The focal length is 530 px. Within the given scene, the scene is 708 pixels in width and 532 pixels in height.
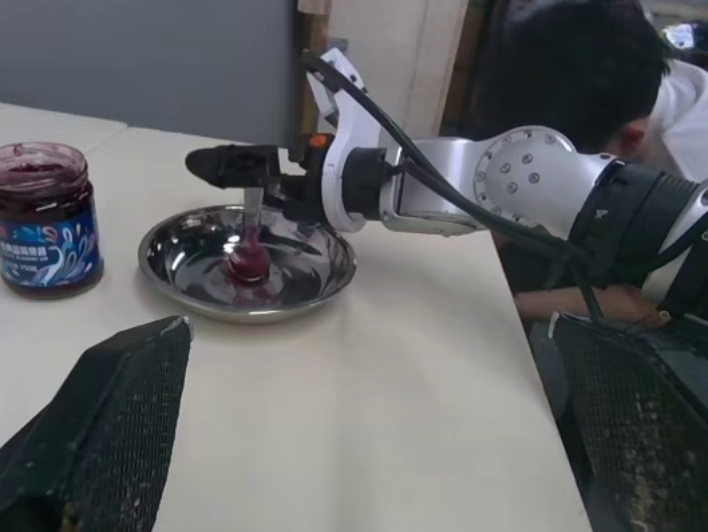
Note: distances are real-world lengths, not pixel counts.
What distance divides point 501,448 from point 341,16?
0.894 metres

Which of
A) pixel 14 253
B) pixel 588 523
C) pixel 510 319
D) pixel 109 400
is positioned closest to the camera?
pixel 109 400

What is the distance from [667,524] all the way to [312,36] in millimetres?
1032

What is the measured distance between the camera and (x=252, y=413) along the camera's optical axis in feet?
0.839

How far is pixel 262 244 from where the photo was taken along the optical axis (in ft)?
1.247

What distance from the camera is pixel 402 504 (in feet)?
0.735

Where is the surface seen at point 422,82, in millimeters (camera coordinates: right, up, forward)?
(127, 346, 1012)

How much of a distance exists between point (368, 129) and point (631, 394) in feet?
0.880

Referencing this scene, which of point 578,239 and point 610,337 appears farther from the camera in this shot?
point 578,239

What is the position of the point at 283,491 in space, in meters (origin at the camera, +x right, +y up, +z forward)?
(-0.030, -0.096, 0.220)

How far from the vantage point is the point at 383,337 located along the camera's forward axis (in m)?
0.325

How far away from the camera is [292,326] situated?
31.9 centimetres

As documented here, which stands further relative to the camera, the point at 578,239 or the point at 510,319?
the point at 510,319

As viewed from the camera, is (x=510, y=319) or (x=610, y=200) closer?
(x=610, y=200)

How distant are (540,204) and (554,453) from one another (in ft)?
0.418

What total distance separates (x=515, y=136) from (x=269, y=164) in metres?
0.138

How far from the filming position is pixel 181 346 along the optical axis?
0.315 ft

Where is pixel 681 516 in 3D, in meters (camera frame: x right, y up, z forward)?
(0.042, -0.032, 0.067)

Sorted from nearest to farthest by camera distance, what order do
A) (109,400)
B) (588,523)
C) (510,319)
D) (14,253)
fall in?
(109,400) → (588,523) → (14,253) → (510,319)

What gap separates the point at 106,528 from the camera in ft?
0.201

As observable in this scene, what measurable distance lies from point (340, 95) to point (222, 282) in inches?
5.42

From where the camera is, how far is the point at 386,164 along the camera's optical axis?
0.306 metres

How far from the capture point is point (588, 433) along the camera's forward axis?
0.089m
